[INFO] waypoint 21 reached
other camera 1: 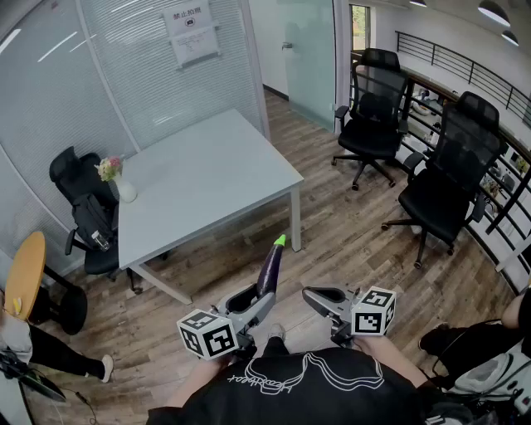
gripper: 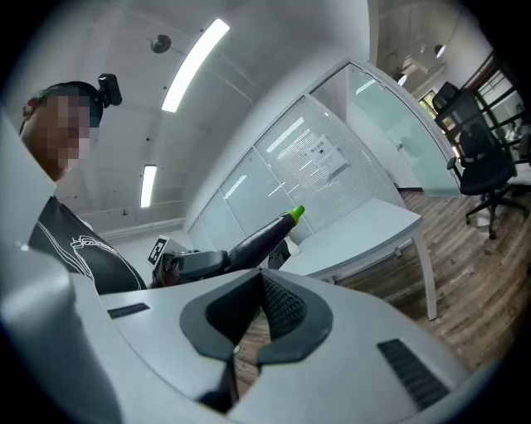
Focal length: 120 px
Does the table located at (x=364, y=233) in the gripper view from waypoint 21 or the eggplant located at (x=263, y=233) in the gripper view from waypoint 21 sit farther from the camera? the table
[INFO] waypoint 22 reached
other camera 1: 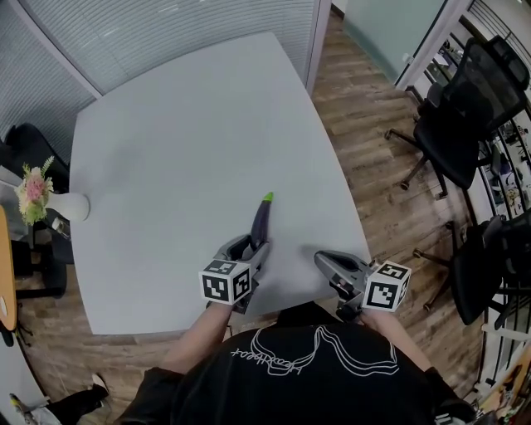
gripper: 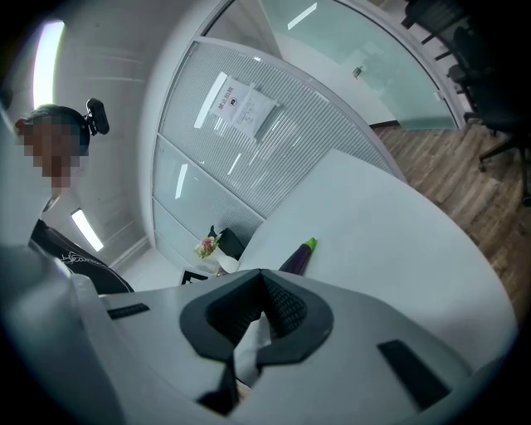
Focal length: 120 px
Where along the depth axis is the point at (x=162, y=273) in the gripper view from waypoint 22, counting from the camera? about 8.6 ft
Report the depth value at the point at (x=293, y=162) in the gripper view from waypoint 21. about 5.5 ft
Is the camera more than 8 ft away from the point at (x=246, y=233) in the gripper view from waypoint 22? nope
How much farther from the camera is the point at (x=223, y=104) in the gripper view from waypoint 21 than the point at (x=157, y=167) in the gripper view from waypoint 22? 2.4 ft
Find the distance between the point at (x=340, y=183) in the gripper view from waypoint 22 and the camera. about 1.2 ft
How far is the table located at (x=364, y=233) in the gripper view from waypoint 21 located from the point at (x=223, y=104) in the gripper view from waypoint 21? about 10.3 ft
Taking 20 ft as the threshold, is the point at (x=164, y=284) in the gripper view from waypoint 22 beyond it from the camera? nope
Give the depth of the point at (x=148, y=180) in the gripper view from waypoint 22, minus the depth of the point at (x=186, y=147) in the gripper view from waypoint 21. -3.3 ft
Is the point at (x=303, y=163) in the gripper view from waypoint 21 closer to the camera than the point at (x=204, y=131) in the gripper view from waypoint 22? nope
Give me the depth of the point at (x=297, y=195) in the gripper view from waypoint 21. about 5.6 ft
